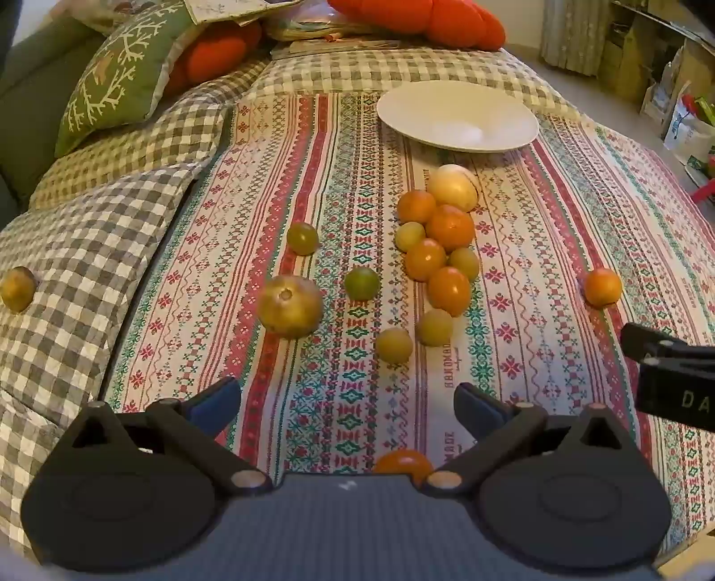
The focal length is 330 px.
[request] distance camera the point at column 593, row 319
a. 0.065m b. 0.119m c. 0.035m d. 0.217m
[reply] d
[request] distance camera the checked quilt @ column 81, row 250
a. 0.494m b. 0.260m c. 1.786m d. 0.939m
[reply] b
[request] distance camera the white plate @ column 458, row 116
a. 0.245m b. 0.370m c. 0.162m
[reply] b
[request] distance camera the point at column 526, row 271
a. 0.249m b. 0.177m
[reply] a
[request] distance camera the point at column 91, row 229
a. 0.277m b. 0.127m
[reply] a
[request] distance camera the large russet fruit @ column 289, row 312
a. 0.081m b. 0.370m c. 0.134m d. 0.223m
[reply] d
